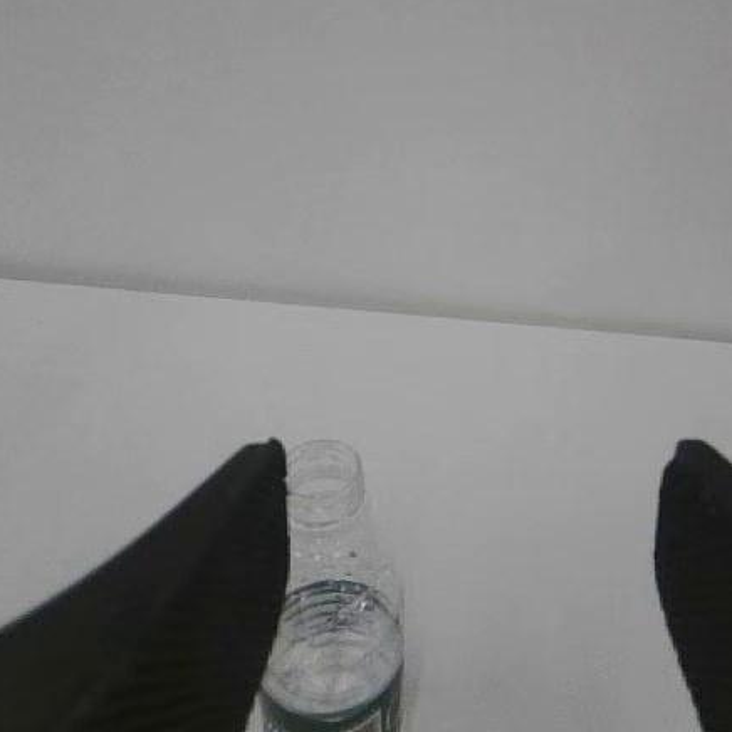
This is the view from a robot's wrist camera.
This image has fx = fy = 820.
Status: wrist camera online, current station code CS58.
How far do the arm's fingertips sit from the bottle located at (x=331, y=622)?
20.7cm
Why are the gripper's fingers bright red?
They aren't red; the gripper's fingers are black.
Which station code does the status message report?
CS58
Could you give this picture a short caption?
Open clear bottle between black gripper fingers
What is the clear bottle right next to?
It is right next to the gripper's left finger.
